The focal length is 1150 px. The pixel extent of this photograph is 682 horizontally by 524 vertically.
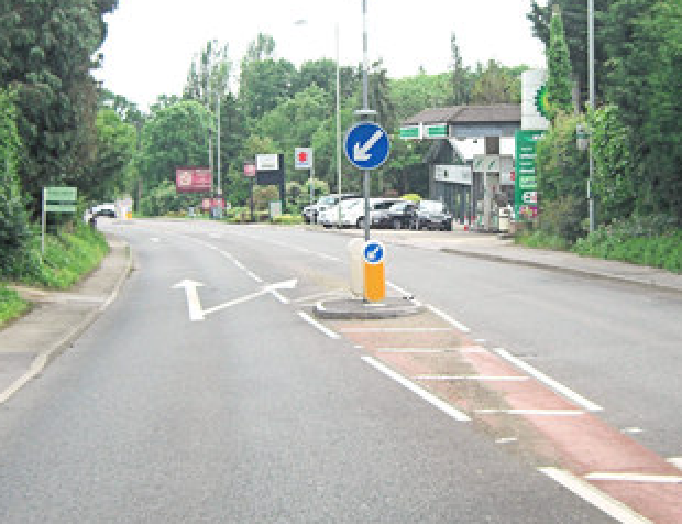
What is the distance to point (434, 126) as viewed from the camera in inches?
2712

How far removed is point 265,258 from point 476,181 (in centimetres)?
2489

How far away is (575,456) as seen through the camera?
7871mm

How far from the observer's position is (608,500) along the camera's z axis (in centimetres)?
662

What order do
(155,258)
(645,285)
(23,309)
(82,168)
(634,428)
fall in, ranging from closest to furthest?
(634,428) → (23,309) → (645,285) → (82,168) → (155,258)

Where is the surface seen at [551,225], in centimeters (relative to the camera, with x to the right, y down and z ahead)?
(664, -116, 3628)

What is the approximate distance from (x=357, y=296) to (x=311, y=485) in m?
12.4

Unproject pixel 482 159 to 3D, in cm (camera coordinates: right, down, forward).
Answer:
(697, -504, 5625)

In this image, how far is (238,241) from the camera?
49.0 meters

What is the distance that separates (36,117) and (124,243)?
25756 mm

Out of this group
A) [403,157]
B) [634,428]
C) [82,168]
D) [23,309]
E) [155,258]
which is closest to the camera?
[634,428]

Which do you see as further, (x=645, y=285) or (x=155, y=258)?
(x=155, y=258)

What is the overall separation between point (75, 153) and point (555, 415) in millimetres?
22224

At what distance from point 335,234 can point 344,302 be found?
113 feet

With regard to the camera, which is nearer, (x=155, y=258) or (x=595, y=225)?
(x=595, y=225)

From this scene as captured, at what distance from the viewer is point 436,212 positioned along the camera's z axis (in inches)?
2276

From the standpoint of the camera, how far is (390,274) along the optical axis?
27180mm

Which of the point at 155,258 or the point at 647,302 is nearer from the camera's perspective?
the point at 647,302

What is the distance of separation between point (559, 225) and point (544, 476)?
2806 cm

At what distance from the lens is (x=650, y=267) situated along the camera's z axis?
87.6ft

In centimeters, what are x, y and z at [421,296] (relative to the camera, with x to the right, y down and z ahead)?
(150, 63, 2149)

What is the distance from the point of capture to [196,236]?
56.7 metres

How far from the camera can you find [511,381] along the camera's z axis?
37.2 feet
